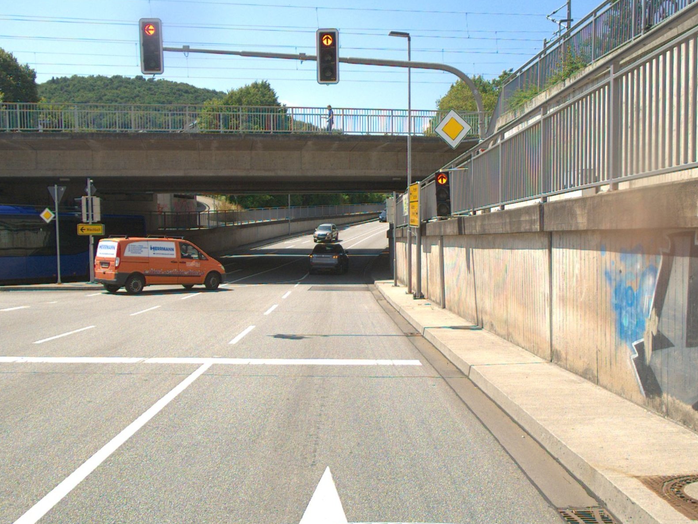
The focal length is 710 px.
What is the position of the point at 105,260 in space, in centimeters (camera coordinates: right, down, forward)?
(-835, -6, 2454)

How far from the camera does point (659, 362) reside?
6231 millimetres

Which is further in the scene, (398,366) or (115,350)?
(115,350)

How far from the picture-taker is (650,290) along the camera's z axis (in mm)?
6387

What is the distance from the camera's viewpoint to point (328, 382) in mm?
8581

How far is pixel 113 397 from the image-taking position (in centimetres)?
769

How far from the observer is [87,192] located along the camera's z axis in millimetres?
43826

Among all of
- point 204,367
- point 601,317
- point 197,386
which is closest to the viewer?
point 601,317

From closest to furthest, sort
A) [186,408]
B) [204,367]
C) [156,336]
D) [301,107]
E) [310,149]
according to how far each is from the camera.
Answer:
[186,408] < [204,367] < [156,336] < [301,107] < [310,149]

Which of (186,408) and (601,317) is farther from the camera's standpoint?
(601,317)

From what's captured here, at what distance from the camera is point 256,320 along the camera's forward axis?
1638cm

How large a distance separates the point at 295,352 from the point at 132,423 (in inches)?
193

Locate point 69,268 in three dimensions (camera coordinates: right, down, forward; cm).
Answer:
(-1253, 29, 3215)

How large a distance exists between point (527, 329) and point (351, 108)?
80.9 feet

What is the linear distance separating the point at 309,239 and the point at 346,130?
35548 millimetres

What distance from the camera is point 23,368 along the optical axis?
9.66m

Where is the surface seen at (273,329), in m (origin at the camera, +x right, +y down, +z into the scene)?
(-1.53, 1.30, 14.55)

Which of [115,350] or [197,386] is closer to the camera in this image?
[197,386]

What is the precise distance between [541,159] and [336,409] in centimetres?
478

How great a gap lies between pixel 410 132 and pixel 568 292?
26587 mm

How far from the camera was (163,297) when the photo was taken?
23.5 metres

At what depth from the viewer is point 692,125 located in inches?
224

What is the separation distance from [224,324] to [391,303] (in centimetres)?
746
